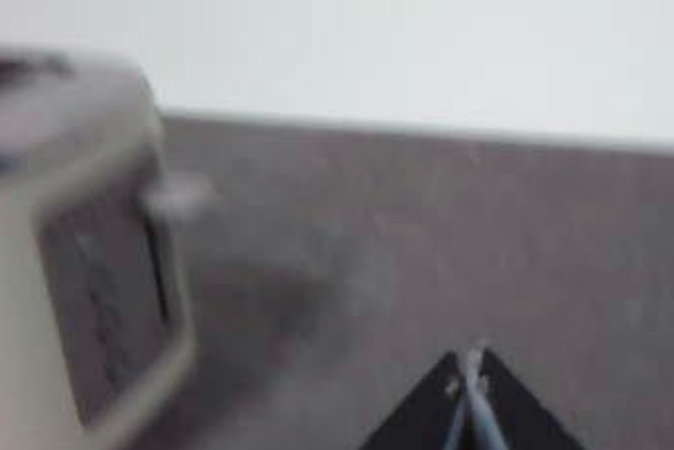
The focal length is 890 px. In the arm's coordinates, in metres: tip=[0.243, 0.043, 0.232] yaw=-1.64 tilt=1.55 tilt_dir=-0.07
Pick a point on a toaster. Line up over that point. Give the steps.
Toaster: at (4, 285)
Where the gripper would land: below the picture
Gap right in the picture ≈ -0.174 m
Gap up in the picture ≈ 0.198 m
Picture right, in the arm's axes = (cos(yaw), sin(yaw)) = (cos(-1.64), sin(-1.64)) = (-0.069, -0.998)
Picture up, in the arm's axes = (-sin(yaw), cos(yaw)) = (0.998, -0.069)
Move = gap right × picture right + gap up × picture up = -0.174 × (-0.069, -0.998) + 0.198 × (0.998, -0.069) = (0.210, 0.160) m
New position = tip + move = (0.243, 0.043) + (0.210, 0.160) = (0.453, 0.203) m
Distance to move = √(0.210² + 0.160²) = 0.264 m
Already lined up (within 0.02 m)? 0.264 ≥ 0.02, so no
